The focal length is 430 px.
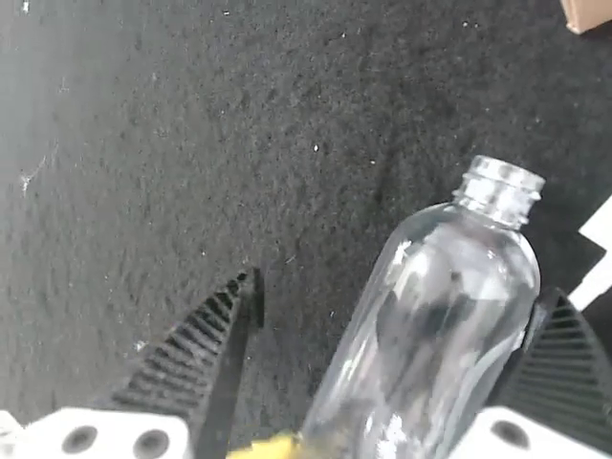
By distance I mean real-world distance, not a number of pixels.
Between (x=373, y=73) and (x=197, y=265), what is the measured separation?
0.418ft

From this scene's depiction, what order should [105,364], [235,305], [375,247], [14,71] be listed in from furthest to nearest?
1. [14,71]
2. [105,364]
3. [375,247]
4. [235,305]

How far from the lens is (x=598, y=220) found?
0.118 m

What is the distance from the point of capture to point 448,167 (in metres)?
0.145

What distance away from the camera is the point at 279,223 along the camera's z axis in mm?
190

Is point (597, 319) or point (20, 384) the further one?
point (20, 384)

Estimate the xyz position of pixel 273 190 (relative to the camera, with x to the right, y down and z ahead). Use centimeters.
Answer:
(-1.2, -1.6, 19.3)

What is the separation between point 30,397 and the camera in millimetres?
347

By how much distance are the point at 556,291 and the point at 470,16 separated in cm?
9.1

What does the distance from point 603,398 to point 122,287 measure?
0.251m

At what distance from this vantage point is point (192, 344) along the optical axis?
99 mm

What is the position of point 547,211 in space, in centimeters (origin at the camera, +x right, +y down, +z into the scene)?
(7.2, -0.4, 12.6)

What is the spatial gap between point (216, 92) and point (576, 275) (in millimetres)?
175

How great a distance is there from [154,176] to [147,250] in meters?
0.043

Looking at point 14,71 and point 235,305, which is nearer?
point 235,305

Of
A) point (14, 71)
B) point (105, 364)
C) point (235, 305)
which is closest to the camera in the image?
point (235, 305)

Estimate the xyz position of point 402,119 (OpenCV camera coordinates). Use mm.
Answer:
(37, -38, 156)

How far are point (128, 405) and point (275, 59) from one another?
0.158 m

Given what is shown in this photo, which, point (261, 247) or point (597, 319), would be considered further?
point (261, 247)

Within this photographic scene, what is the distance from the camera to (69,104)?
327 mm

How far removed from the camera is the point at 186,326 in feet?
0.340

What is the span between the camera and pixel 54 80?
13.57 inches

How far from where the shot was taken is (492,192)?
11.6 cm
